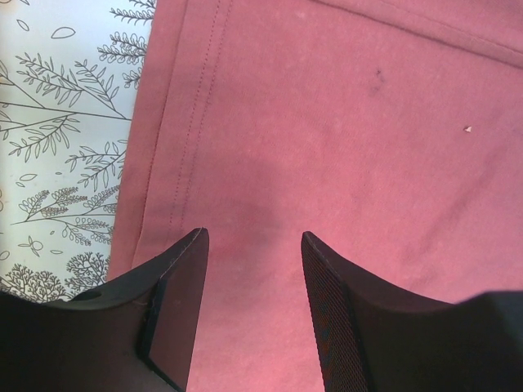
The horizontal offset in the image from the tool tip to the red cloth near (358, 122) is 57 mm right.
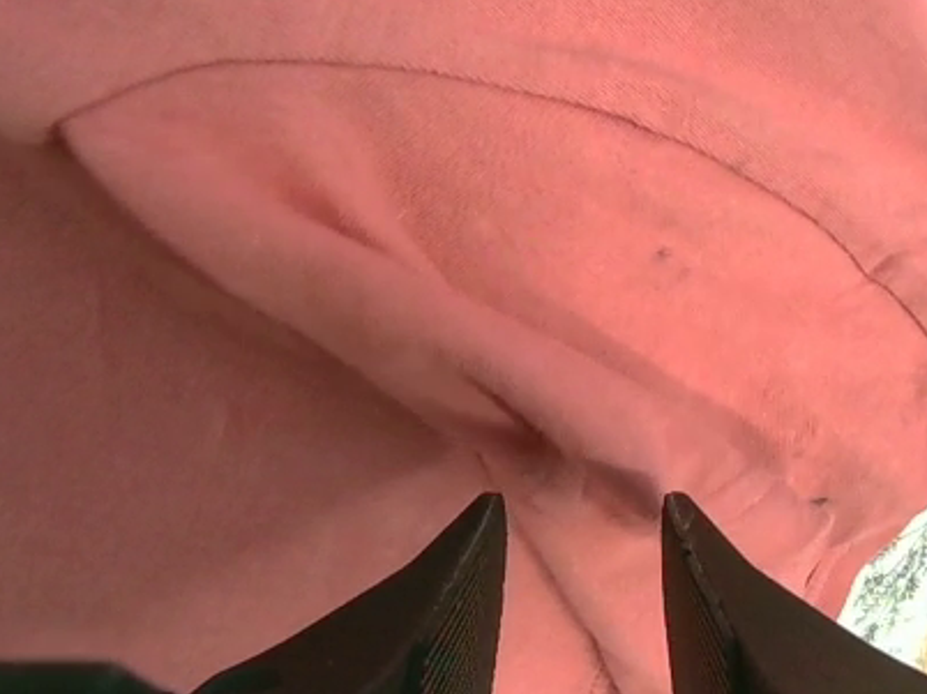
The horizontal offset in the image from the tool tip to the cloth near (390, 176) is 29 mm left.
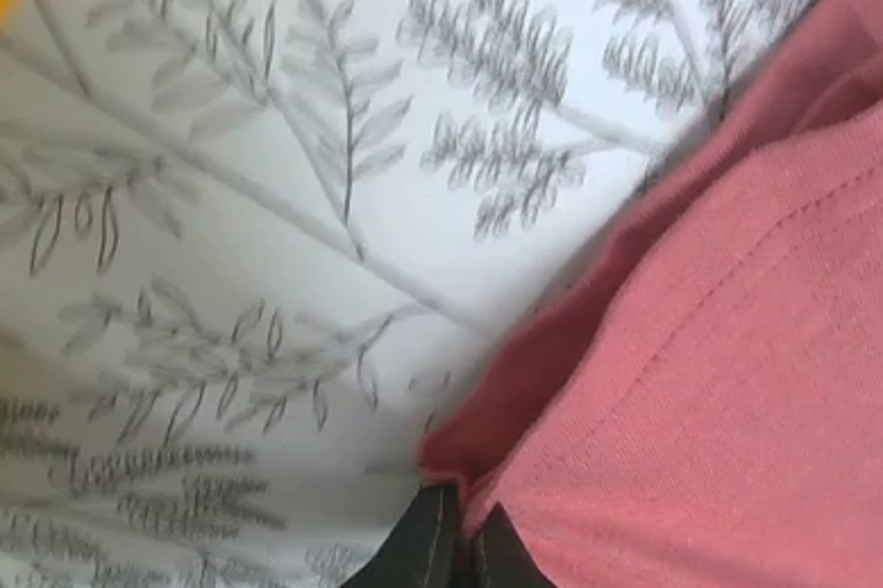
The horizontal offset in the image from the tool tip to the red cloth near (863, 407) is 76 mm right.
